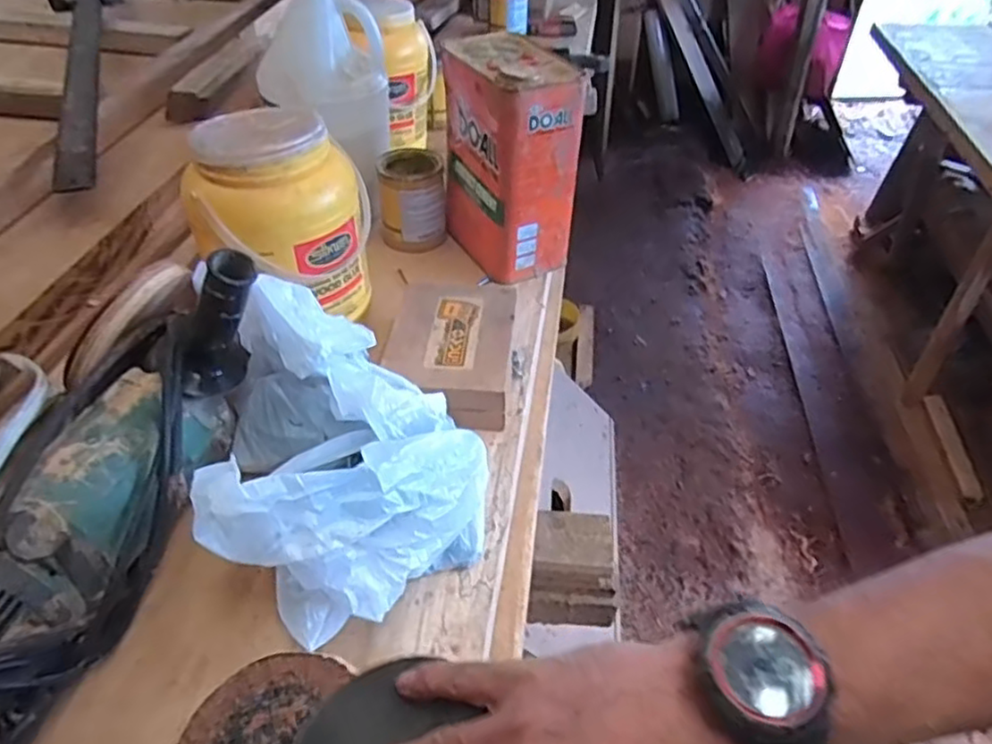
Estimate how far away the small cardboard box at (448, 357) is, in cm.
69.2
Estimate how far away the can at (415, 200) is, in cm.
85.2
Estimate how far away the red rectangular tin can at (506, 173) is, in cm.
80.1
